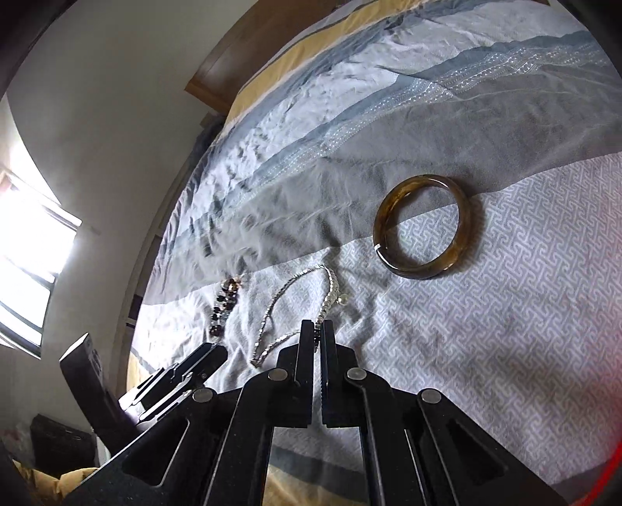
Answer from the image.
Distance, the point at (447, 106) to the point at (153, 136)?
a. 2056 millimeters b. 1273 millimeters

a.

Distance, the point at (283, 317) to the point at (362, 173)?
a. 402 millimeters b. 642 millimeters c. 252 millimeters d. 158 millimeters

d.

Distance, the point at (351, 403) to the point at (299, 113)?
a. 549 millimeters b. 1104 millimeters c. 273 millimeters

a.

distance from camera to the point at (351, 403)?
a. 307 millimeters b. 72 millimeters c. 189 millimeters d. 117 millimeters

b.

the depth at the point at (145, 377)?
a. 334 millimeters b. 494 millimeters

b.

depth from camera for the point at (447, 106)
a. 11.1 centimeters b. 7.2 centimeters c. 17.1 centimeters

c.

